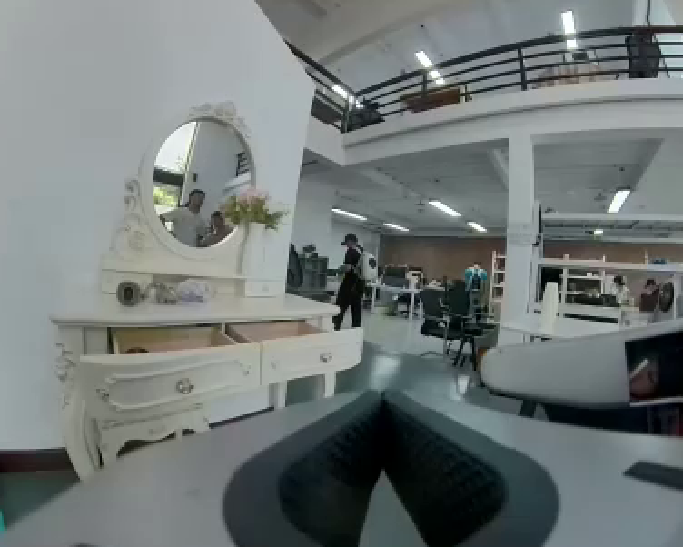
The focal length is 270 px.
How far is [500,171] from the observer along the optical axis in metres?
3.122

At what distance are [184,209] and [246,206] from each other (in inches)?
10.22

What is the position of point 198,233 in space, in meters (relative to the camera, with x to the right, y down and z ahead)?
(-0.613, -0.161, 1.123)

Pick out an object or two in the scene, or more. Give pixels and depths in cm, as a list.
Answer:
- dressing table (195, 358): 55.0 cm

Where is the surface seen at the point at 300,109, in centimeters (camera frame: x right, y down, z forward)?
(-25.6, -92.5, 141.2)

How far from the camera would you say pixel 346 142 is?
3.652m

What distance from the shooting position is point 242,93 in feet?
3.718

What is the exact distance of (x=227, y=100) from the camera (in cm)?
107.1

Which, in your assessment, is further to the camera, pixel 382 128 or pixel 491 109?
pixel 382 128

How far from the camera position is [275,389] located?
1.445 meters

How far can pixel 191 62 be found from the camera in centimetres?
93.4

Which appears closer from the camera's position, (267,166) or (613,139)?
(267,166)

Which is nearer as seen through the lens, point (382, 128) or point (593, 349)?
point (593, 349)

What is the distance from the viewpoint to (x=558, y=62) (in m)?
1.945

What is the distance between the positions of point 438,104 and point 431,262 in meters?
3.515

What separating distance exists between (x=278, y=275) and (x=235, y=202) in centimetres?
43.4

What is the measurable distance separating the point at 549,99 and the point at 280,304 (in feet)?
9.284

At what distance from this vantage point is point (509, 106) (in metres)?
2.064
